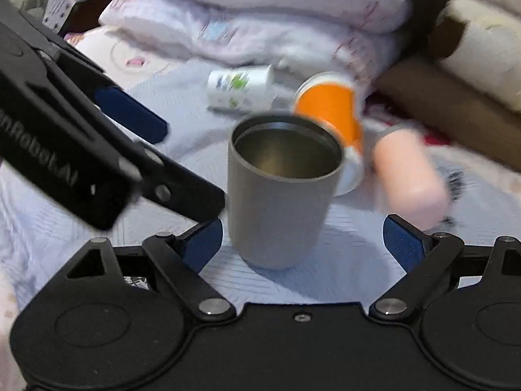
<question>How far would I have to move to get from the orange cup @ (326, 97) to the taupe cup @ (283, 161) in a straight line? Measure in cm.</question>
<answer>Roughly 14.9 centimetres in a straight line.</answer>
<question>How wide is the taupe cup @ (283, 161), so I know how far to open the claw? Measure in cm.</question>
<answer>Around 6.7 centimetres, I'd say.</answer>
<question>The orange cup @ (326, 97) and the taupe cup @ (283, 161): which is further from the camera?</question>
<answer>The orange cup is the more distant one.</answer>
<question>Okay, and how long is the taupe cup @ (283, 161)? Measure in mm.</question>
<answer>115 millimetres or so.</answer>
